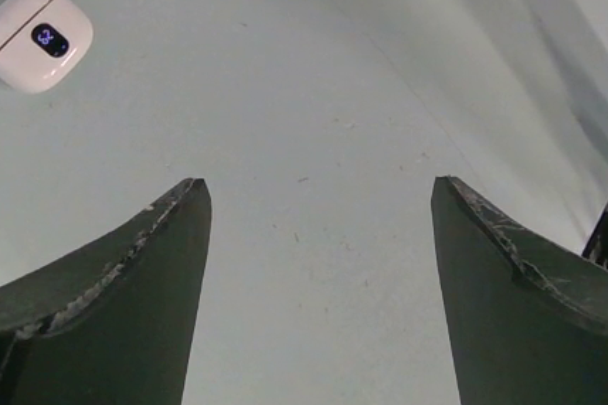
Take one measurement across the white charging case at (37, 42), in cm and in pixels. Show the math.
Actual size ≈ 4.4 cm
Edges: (1, 6), (67, 72)
Size in pixels = √((67 − 1)² + (72 − 6)²) = 93 px
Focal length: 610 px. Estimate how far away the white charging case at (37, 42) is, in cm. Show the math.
Depth = focal length × actual size ÷ size in pixels = 610 × 4.4 ÷ 93 = 28.9 cm
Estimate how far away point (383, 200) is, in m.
0.43
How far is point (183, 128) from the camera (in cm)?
36.2
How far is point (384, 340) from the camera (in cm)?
41.4
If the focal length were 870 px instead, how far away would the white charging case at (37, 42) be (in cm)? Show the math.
Depth = focal length × actual size ÷ size in pixels = 870 × 4.4 ÷ 93 = 41.2 cm
